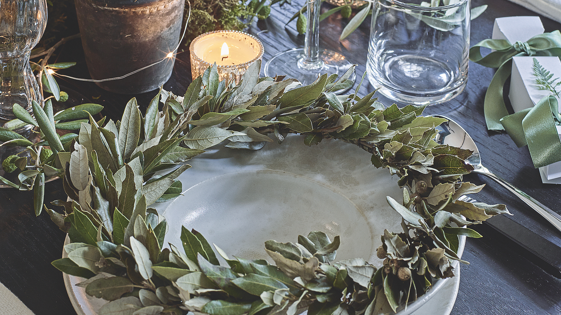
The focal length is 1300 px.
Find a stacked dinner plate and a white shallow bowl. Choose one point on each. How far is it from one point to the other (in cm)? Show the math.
Stacked dinner plate: pixel (243, 230), depth ≈ 90.4 cm
White shallow bowl: pixel (283, 215), depth ≈ 91.1 cm
Offset in the image plane ≈ 2.9 cm
Depth offset = 91.1 - 90.4 = 0.7 cm
Straight-line distance = sqrt(offset in the image plane^2 + depth offset^2) = sqrt(2.9^2 + 0.7^2) = 3.0 cm
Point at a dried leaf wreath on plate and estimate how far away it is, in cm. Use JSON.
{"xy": [203, 266], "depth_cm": 79.7}
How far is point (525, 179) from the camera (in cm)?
98.6
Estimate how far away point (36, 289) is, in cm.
88.5
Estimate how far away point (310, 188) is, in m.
0.916
